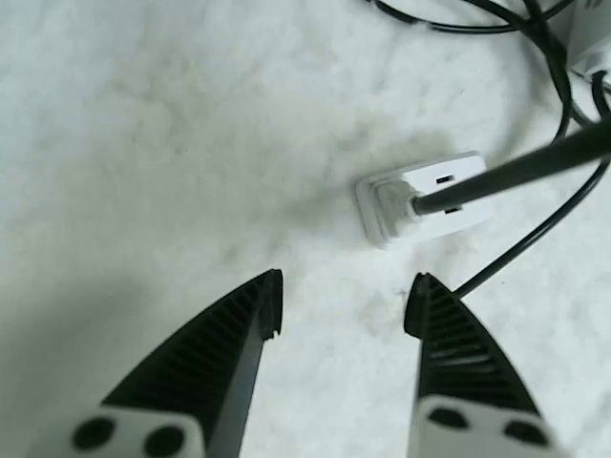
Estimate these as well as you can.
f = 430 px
- viewer distance to pixel (x=92, y=200): 17.5 cm
- pixel (x=292, y=323) distance from viewpoint: 17.9 cm
- pixel (x=335, y=29) depth value: 18.8 cm
